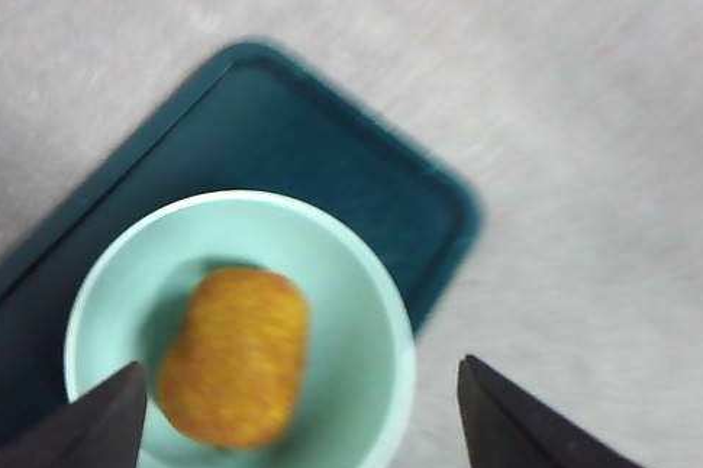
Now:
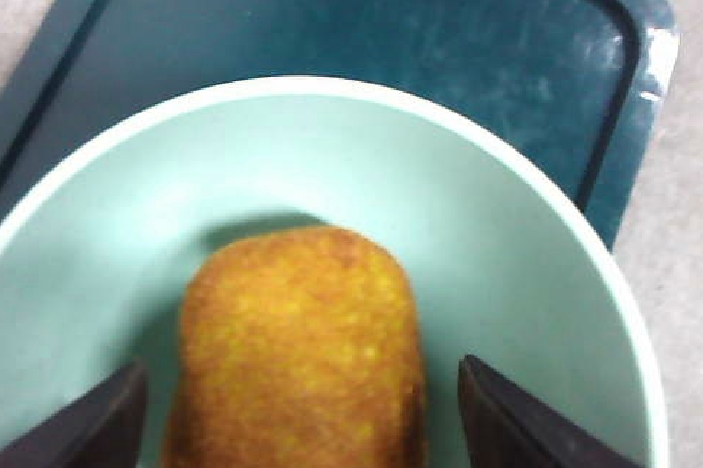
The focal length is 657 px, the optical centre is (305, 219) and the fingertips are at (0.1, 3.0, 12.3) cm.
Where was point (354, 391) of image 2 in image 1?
[270, 347]
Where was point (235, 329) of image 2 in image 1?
[220, 305]
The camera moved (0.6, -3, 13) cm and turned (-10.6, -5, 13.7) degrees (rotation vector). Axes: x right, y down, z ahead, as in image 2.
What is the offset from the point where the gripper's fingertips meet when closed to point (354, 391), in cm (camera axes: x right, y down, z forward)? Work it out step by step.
Match in image 1: (270, 347)
Lens distortion: small
With the camera's turn undone = (270, 347) rotated by (10.6, 5, -13.7) degrees = (344, 223)
Parallax in y = 223 - 391 = -168 px
Pixels from centre = 223 - 219 = 4 px
Depth = (focal length * move down - pixels from centre * move ahead) / parallax = (657 * (-3) - 4 * 13) / (-168) = (-1971 - 52) / (-168) = -2023 / (-168) = 12.0 cm
Right of the camera = (x - centre x) * depth / focal length = (354 - 305) * 12.0 / 657 = 0.9 cm
Down from the camera = (y - centre y) * depth / focal length = (391 - 219) * 12.0 / 657 = 3.1 cm
Offset = (right, down, depth) - fingertips = (0.9, 3.1, 12.0) - (0.1, 3.0, 12.3) = (0.8, 0.1, -0.3) cm
Would closing now pinch that exact spot? yes
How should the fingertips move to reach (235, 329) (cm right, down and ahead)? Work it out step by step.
Match in image 1: (220, 305)
Lens distortion: small
With the camera's turn undone = (220, 305) rotated by (10.6, 5, -13.7) degrees = (286, 194)
Parallax in y = 194 - 329 = -135 px
Pixels from centre = 194 - 219 = -25 px
Depth = (focal length * move down - pixels from centre * move ahead) / parallax = (657 * (-3) - (-25) * 13) / (-135) = (-1971 - (-325)) / (-135) = -1646 / (-135) = 12.2 cm
Right of the camera = (x - centre x) * depth / focal length = (235 - 305) * 12.2 / 657 = -1.3 cm
Down from the camera = (y - centre y) * depth / focal length = (329 - 219) * 12.2 / 657 = 2.0 cm
Offset = (right, down, depth) - fingertips = (-1.3, 2.0, 12.2) - (0.1, 3.0, 12.3) = (-1.4, -1.0, -0.1) cm
Would closing now pinch that exact spot? yes
